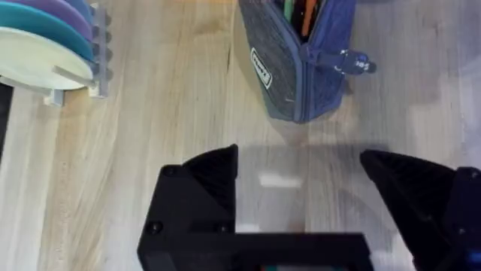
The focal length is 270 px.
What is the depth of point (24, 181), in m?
0.36
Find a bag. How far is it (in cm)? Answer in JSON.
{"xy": [301, 68], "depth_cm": 21.3}
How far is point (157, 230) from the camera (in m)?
0.11
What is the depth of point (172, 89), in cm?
32.9
